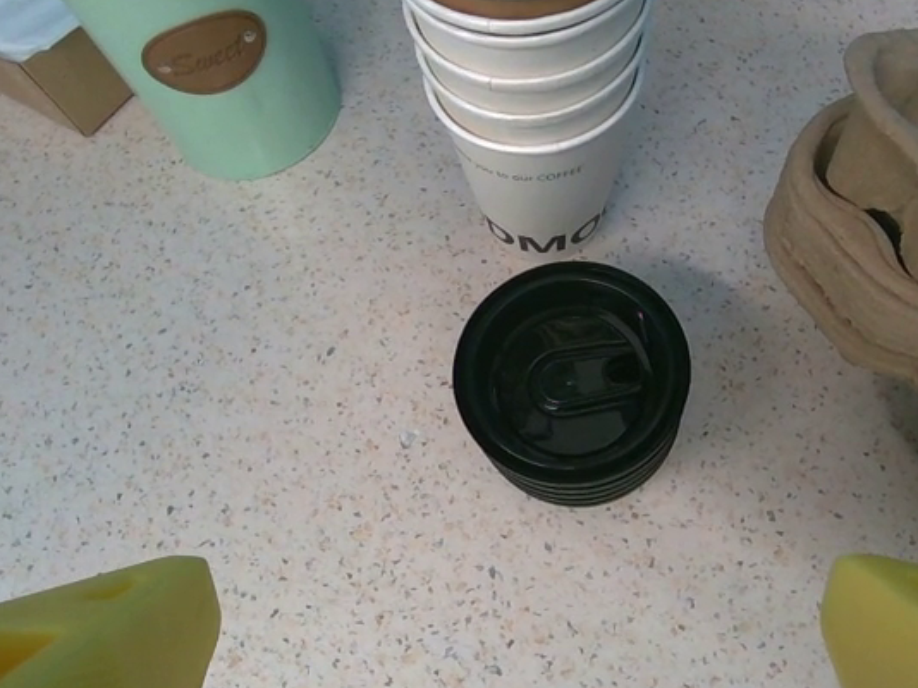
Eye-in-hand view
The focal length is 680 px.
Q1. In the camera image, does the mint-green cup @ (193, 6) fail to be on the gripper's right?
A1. Yes.

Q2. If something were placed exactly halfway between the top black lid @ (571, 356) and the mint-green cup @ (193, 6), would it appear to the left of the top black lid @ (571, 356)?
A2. Yes.

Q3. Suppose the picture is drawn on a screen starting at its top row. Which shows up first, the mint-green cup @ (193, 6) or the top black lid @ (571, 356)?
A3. The mint-green cup.

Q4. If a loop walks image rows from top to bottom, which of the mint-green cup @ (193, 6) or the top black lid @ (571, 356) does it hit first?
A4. The mint-green cup.

